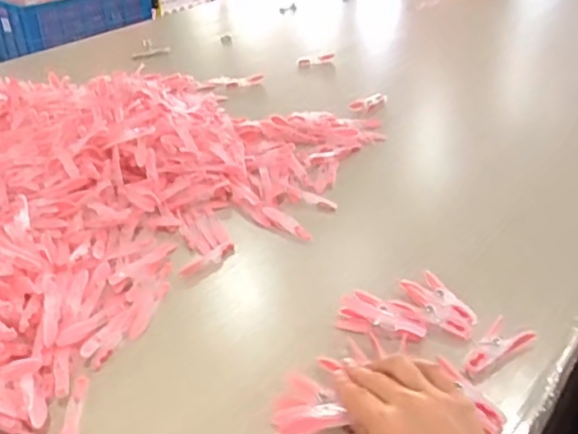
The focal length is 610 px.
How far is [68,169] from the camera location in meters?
0.736

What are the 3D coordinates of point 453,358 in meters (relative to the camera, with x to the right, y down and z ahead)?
(0.138, 0.119, 0.517)

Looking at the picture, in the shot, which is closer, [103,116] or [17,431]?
[17,431]

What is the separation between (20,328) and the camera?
523mm

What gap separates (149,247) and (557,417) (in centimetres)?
79.5

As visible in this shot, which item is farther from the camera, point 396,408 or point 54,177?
point 54,177

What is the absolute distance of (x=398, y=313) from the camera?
0.553 meters

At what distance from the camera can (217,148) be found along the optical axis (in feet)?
2.593

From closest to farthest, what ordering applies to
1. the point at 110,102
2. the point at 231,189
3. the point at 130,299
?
the point at 130,299, the point at 231,189, the point at 110,102

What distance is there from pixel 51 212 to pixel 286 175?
0.945ft

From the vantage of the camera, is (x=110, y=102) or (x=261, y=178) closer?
(x=261, y=178)

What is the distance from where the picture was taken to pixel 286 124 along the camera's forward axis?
0.881 m

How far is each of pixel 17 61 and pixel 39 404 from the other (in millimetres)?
2474

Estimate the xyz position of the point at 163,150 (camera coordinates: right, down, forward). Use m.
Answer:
(-0.161, -0.085, 0.780)

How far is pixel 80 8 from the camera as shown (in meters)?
2.382

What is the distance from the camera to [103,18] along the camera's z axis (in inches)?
97.22

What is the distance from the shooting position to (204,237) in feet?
2.220

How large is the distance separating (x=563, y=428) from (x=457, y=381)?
0.700 m

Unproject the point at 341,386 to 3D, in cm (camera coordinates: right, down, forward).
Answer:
(4.0, 12.8, 46.2)

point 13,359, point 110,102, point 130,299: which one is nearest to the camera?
point 13,359

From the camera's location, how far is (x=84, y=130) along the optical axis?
2.597ft

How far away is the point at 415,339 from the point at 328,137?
1.323 ft

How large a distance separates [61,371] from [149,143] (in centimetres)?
36.3
